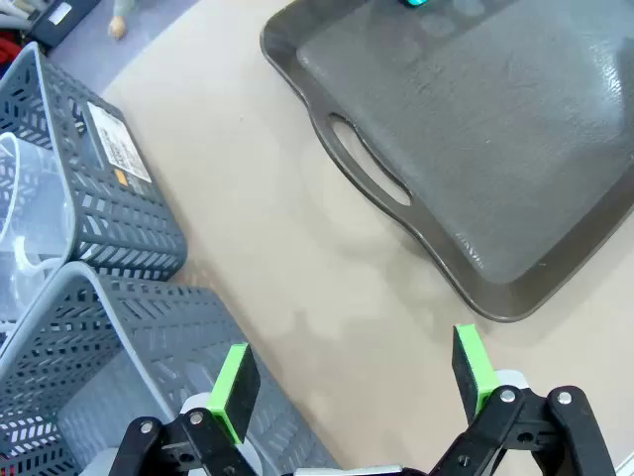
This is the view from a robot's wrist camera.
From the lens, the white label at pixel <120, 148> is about 25.9 centimeters away.
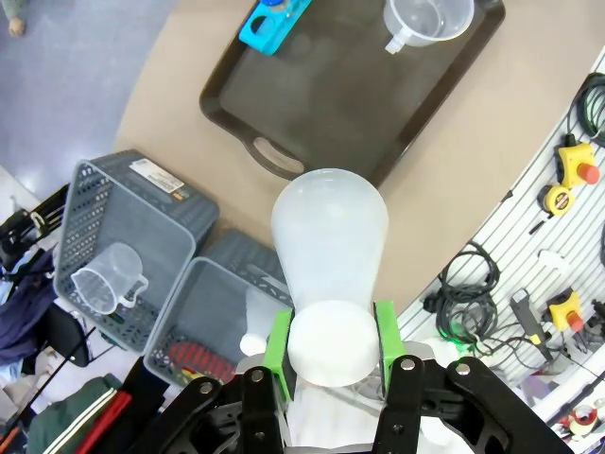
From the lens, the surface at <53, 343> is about 156.5 centimeters away.
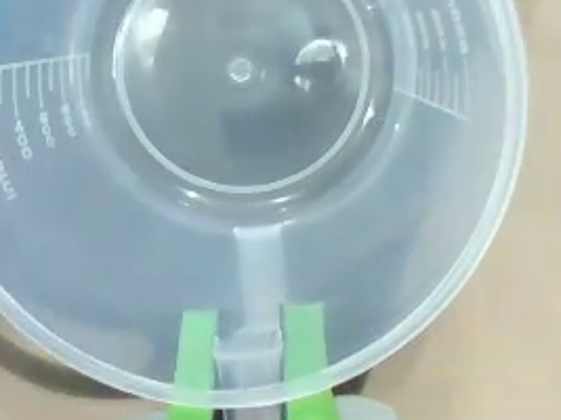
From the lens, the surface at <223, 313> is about 14.5 centimeters away.
